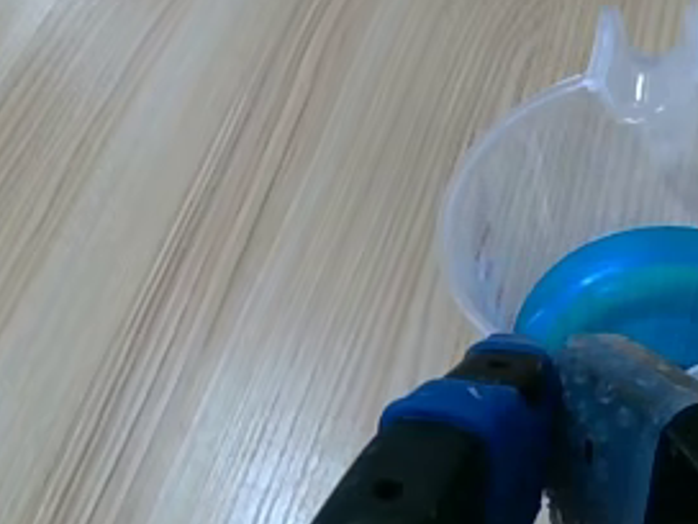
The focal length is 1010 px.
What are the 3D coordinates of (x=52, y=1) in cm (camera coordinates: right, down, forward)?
(-14.1, -12.3, 52.2)

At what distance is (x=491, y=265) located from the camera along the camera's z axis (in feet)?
0.837

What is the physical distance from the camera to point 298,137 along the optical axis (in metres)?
0.405

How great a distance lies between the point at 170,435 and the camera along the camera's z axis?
0.330 m

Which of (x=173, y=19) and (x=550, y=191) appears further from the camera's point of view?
(x=173, y=19)

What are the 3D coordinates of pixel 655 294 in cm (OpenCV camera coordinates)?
(8.8, 0.9, 28.4)

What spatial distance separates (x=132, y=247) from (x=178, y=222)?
2.0 cm

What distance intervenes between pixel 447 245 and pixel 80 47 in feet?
1.011

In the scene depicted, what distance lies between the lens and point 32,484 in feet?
1.096

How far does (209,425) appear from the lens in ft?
1.076

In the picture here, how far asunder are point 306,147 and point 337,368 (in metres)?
0.107

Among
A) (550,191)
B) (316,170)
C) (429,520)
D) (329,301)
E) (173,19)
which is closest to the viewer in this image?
(429,520)

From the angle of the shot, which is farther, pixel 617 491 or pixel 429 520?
pixel 617 491

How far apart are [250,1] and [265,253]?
0.153 meters

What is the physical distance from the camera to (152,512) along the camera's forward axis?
313 mm

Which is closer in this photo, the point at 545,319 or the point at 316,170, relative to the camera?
the point at 545,319

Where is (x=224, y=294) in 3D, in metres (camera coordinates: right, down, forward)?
(-0.043, 0.012, 0.363)

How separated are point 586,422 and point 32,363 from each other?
292 mm

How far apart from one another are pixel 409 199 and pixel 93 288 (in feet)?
0.398

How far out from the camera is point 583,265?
0.285 m

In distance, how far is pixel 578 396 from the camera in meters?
0.116

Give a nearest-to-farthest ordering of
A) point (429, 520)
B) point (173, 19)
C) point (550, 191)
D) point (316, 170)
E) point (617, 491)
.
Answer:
point (429, 520) < point (617, 491) < point (550, 191) < point (316, 170) < point (173, 19)

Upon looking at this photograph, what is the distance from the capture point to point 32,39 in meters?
0.505
